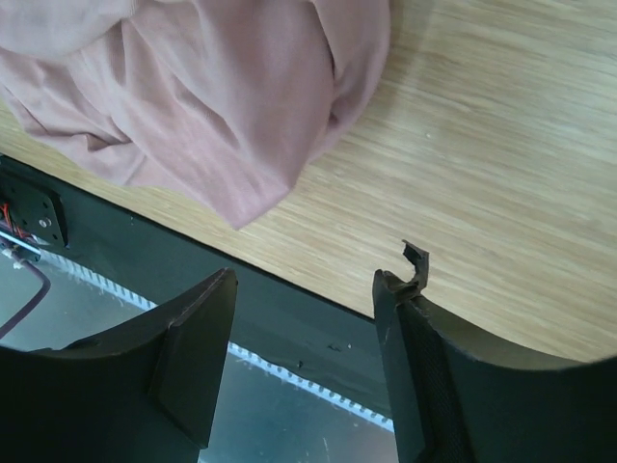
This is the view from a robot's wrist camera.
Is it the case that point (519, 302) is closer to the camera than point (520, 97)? No.
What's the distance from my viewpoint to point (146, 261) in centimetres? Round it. 35
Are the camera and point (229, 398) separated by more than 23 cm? Yes.
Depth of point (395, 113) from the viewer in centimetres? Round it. 20
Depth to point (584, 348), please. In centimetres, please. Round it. 23
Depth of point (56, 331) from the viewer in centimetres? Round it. 54
